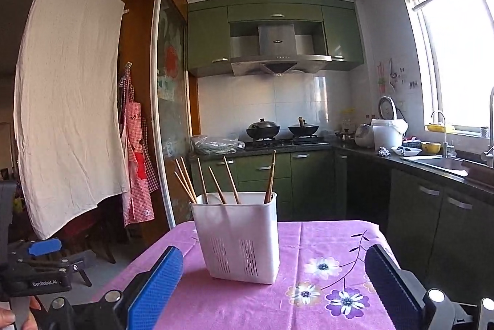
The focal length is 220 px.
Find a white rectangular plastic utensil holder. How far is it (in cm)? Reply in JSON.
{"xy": [238, 236], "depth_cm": 35.7}
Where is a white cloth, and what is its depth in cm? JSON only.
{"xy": [94, 171], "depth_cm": 97.5}
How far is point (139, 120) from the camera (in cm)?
120.0
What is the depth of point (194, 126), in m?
2.118
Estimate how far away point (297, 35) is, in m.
2.120
